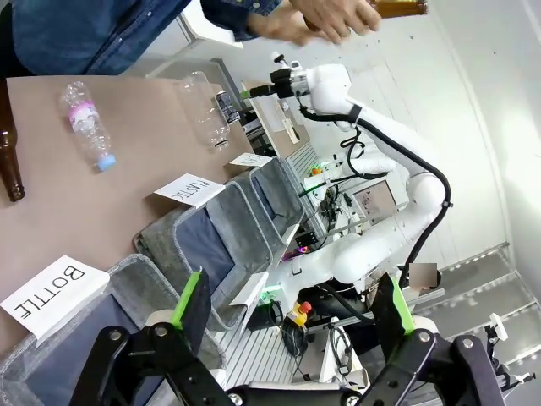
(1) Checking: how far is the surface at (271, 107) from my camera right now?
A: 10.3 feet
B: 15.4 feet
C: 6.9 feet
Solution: C
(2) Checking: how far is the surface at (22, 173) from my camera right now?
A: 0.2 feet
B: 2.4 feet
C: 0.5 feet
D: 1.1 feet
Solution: D
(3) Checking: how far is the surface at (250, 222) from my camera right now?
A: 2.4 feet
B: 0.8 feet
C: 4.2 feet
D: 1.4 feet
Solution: A
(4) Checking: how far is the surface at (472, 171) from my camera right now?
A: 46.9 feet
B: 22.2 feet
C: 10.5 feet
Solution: C
